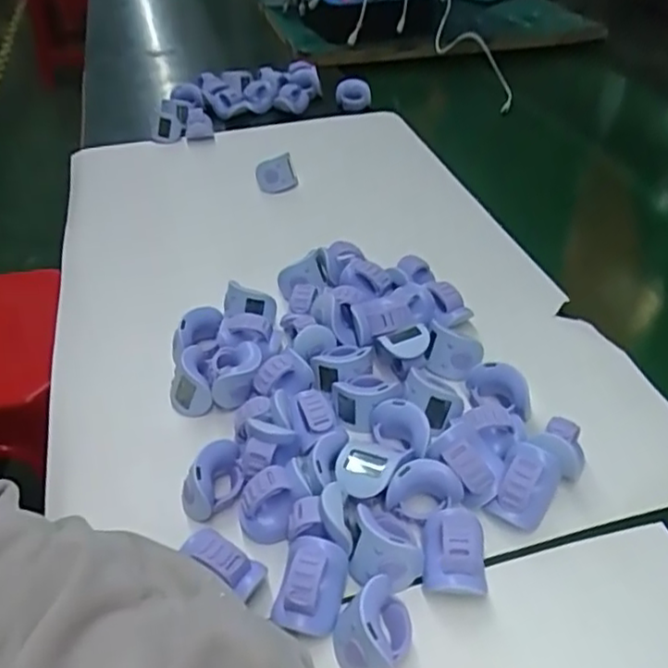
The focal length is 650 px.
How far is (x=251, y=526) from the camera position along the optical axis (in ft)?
1.085

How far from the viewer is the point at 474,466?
328 millimetres

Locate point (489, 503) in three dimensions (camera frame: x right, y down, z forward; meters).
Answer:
(0.081, 0.088, 0.334)

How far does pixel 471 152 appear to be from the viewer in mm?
1249

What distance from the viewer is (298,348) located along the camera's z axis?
1.340 feet

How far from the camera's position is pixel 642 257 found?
1721 mm

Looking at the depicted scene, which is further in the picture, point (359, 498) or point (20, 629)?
point (359, 498)

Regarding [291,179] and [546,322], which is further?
[546,322]

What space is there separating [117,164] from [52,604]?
2.017 ft

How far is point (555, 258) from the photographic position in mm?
1855

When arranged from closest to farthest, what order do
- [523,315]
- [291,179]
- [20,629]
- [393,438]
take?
[20,629] < [393,438] < [291,179] < [523,315]

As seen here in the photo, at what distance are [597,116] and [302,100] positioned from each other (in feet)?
4.046

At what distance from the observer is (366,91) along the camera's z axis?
2.426 feet

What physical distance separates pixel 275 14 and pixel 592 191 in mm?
1266

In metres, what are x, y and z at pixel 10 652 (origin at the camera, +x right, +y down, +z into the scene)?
(-0.111, 0.109, 0.221)

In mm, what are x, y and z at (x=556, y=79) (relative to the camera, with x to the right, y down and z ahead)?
(410, -469, 1188)

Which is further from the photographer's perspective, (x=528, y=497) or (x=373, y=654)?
(x=528, y=497)

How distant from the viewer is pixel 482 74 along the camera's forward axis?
1.039m

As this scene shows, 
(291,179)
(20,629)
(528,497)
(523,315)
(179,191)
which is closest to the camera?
(20,629)

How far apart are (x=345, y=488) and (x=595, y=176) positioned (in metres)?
1.821

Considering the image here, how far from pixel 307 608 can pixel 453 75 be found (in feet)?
3.016

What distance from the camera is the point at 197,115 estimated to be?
69.4 centimetres

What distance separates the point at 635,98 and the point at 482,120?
0.795 metres
